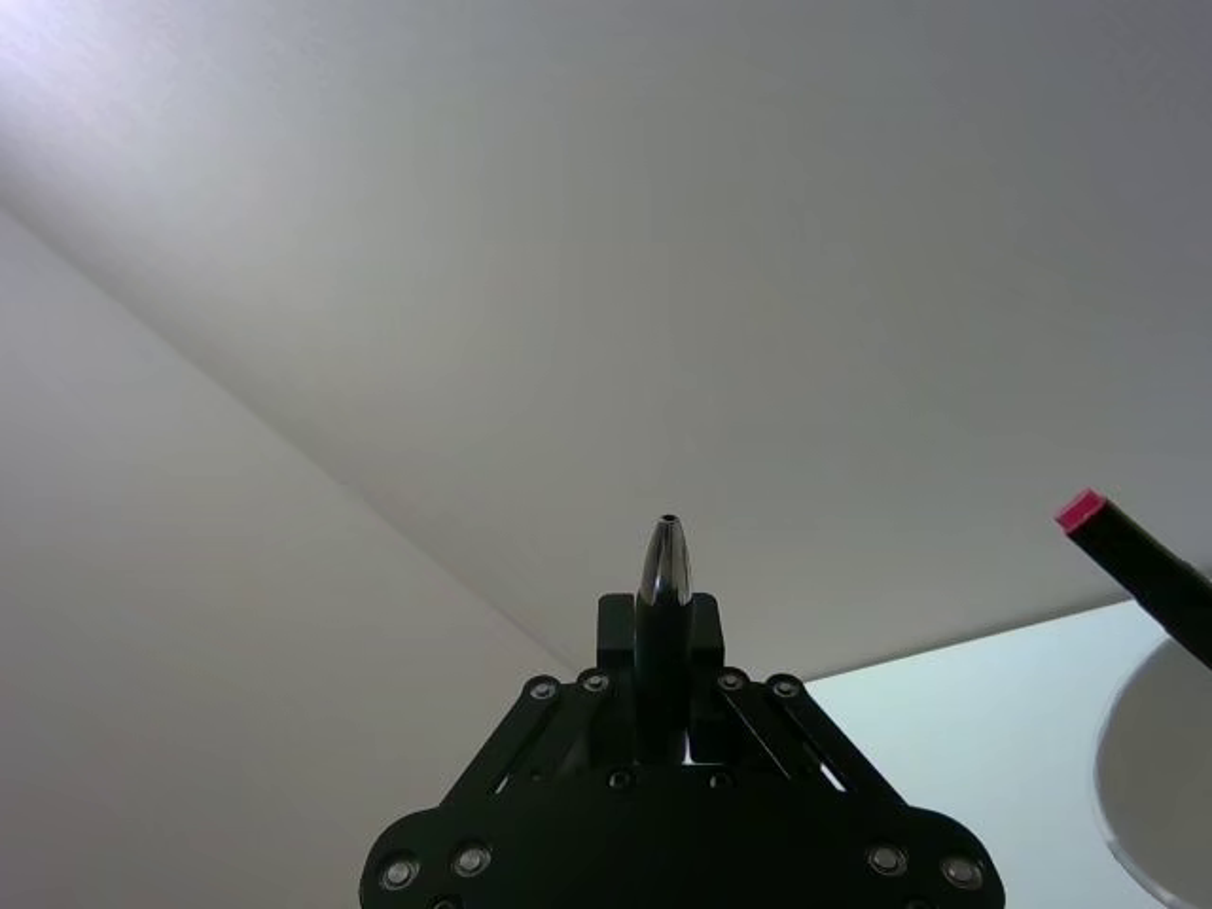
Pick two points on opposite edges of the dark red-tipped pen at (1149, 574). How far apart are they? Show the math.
Real span: about 1.4 cm
Opposite edges: (1131, 594), (1170, 553)
Span in the image = sqrt((1170 - 1131)^2 + (594 - 553)^2) = 57 px
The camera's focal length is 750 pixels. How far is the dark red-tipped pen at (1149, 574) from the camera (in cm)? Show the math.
Distance = focal length * real span / span in the image = 750 * 1.4 / 57 = 18.4 cm
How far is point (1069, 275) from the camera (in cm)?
29.6
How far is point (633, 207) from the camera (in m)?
0.388
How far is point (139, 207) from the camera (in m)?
0.679
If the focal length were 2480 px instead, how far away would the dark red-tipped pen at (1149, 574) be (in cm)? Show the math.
Distance = focal length * real span / span in the image = 2480 * 1.4 / 57 = 60.9 cm
